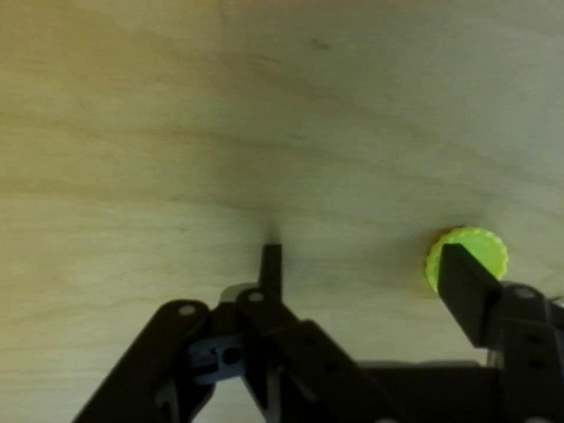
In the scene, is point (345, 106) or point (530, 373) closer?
point (530, 373)

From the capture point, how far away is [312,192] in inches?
6.08

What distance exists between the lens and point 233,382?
0.18m

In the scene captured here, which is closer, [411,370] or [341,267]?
[411,370]

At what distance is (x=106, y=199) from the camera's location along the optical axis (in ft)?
0.49

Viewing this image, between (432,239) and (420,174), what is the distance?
2.8 cm

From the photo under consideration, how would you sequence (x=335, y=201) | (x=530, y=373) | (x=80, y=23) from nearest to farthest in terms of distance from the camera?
(x=530, y=373), (x=80, y=23), (x=335, y=201)

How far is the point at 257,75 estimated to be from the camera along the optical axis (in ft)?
0.46

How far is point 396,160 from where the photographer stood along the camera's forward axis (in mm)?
153

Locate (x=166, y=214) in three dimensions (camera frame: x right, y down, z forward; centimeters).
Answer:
(-4.1, 0.1, 15.2)

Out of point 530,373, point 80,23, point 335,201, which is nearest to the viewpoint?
point 530,373

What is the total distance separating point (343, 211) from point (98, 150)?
0.09 metres

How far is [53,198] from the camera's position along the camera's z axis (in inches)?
5.77

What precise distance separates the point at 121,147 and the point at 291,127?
56 mm

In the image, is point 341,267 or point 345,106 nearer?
point 345,106

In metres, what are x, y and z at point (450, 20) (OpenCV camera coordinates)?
(0.054, -0.061, 0.139)

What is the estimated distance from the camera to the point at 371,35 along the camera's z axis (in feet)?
0.45

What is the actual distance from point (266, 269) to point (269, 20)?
7.9 centimetres

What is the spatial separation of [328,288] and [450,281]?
45 millimetres

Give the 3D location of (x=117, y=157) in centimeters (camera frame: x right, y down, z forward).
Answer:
(-5.5, -1.8, 14.4)

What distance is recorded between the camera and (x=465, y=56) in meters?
0.14

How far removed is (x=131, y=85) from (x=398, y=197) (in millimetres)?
99

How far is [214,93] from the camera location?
0.14m
